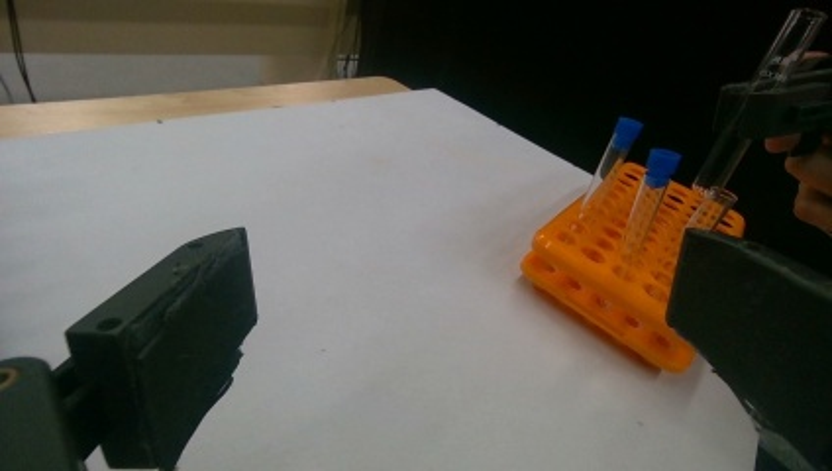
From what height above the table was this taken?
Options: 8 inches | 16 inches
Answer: 8 inches
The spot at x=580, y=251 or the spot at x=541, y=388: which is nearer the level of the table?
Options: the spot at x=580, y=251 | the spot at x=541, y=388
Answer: the spot at x=541, y=388
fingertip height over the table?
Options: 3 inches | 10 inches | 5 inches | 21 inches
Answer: 5 inches
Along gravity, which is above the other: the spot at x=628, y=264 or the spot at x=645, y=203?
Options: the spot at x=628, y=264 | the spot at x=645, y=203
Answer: the spot at x=645, y=203
